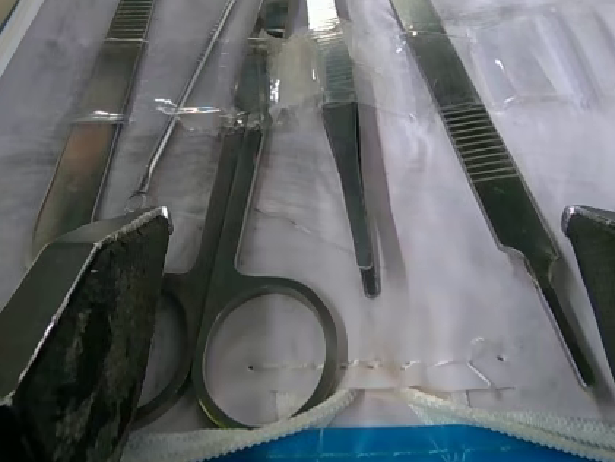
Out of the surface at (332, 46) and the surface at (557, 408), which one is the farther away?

the surface at (332, 46)

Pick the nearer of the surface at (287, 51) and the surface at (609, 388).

the surface at (609, 388)

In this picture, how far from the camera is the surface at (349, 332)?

approx. 9.7 cm

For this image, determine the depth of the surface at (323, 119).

approx. 12.3 cm

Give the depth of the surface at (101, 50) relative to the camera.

approx. 14.0 cm

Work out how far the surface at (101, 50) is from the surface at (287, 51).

approx. 4.7 cm

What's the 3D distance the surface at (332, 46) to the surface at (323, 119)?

approx. 2.5 cm

